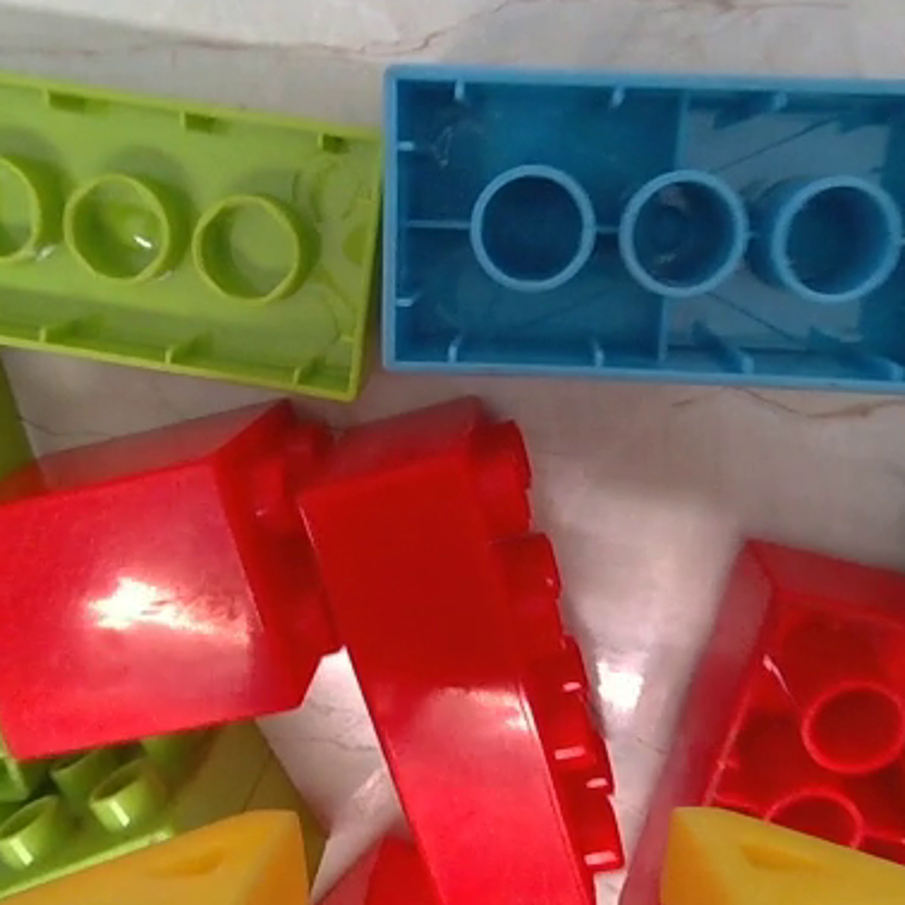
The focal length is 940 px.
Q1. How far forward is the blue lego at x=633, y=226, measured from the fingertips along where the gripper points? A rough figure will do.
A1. 4 centimeters

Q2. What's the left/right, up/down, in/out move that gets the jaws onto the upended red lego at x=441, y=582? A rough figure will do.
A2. Left: 0 centimeters / up: 2 centimeters / forward: 2 centimeters

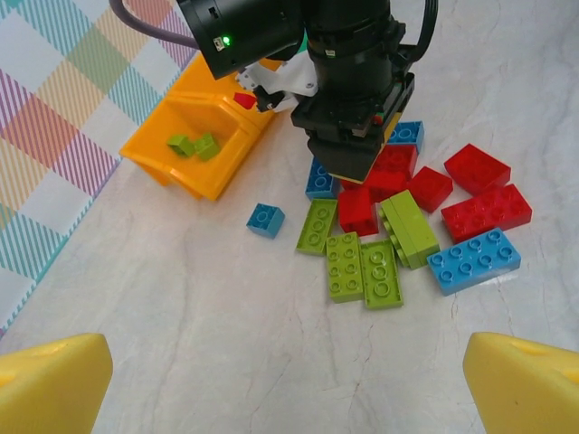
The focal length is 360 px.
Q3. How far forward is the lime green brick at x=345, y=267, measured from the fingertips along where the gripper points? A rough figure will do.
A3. 21 centimeters

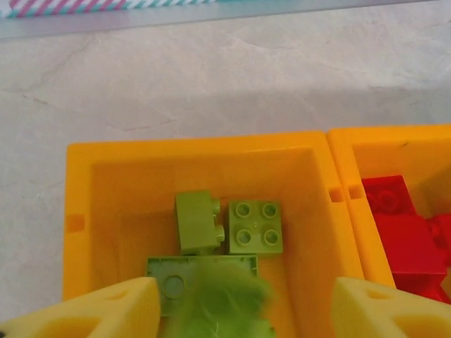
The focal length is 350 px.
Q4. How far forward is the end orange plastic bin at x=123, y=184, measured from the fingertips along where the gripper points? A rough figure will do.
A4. 8 centimeters

